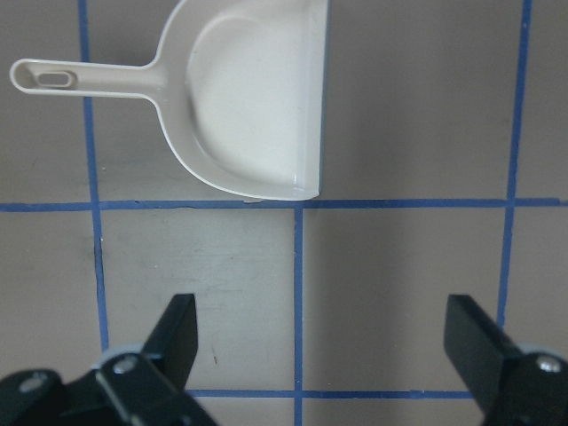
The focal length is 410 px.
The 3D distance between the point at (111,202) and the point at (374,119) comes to 31.6 cm.
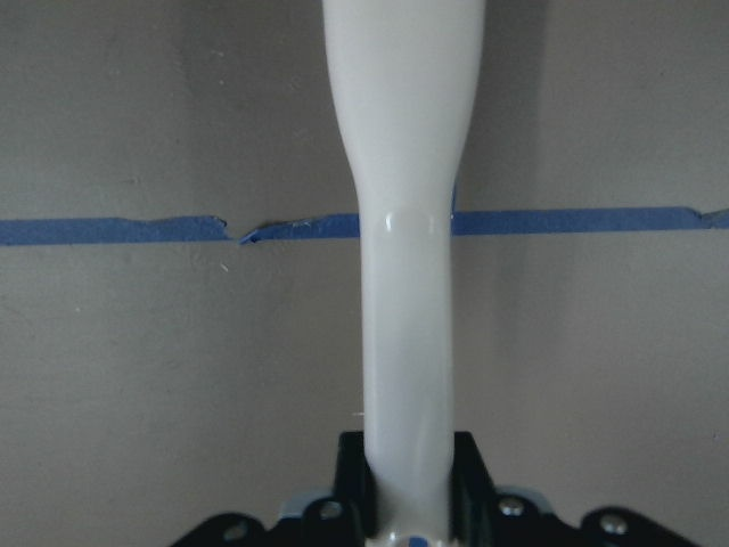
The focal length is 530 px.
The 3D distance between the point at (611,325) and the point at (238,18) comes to 19.4 cm.
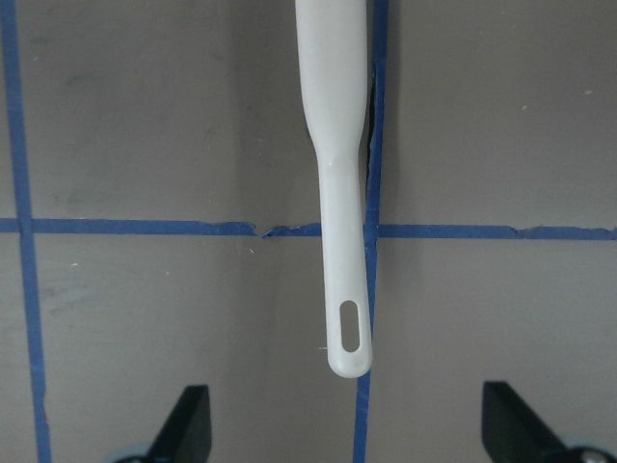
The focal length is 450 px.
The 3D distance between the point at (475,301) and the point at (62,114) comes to 31.8 cm.
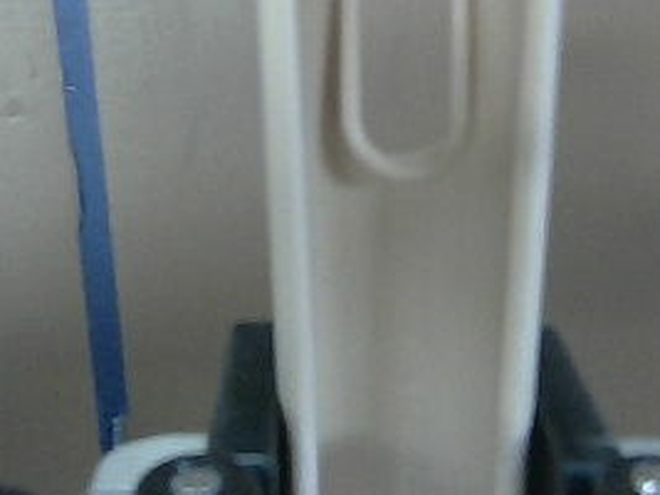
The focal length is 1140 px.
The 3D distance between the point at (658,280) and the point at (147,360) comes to 14.5 cm.
